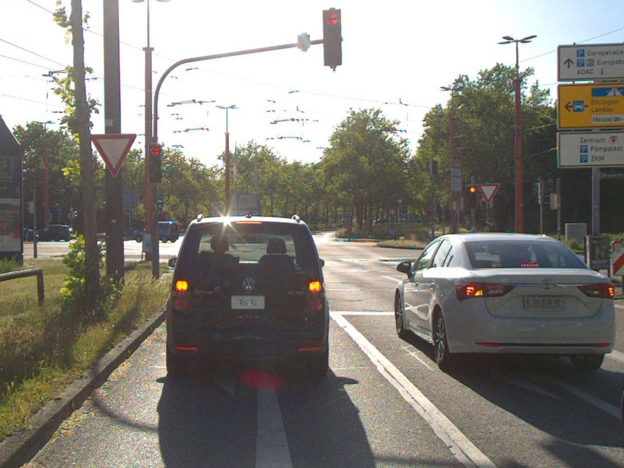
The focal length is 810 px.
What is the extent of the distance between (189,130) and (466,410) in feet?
88.7

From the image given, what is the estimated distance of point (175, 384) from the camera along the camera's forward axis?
7.90 meters

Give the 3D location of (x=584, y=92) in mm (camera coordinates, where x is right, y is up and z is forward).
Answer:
(7540, 3745, 22927)

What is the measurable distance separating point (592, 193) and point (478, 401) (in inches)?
2825

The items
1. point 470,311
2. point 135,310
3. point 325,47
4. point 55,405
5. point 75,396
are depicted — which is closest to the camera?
point 55,405

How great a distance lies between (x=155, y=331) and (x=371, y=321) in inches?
151

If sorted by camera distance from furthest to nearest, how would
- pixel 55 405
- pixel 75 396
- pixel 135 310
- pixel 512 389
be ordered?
pixel 135 310, pixel 512 389, pixel 75 396, pixel 55 405

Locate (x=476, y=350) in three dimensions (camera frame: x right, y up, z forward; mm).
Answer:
(1693, -1147, 8462)

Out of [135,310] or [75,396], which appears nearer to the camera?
[75,396]

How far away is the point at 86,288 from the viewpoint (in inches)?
487

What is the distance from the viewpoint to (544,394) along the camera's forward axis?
7.73 meters

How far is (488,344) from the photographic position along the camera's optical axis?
8.34 metres

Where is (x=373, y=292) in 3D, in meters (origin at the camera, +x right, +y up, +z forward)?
(1.48, -1.35, 19.48)

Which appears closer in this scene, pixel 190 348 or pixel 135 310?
pixel 190 348

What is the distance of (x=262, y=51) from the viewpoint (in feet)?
57.2

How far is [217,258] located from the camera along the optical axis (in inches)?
380

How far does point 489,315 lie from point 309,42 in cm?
1004

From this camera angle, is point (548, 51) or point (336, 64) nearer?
point (336, 64)

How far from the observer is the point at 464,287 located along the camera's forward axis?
8.58 metres

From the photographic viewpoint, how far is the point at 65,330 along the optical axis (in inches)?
374

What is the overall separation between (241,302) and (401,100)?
27882mm

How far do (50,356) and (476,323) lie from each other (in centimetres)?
442

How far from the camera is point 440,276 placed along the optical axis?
9.40 meters
